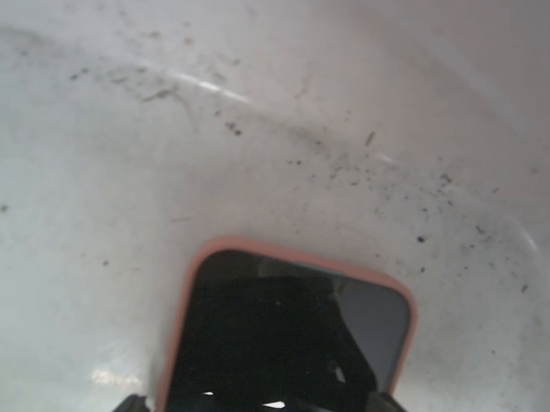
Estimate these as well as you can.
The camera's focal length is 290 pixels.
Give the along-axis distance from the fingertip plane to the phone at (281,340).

0.7 centimetres.

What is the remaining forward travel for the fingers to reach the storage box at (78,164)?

1.8 centimetres.

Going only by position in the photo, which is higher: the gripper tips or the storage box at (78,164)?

The storage box at (78,164).

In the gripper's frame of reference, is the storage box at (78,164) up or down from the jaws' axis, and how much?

Up by 6.7 centimetres.

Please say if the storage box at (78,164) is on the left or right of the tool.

Left.

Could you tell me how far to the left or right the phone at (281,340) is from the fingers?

Right by 0.6 centimetres.

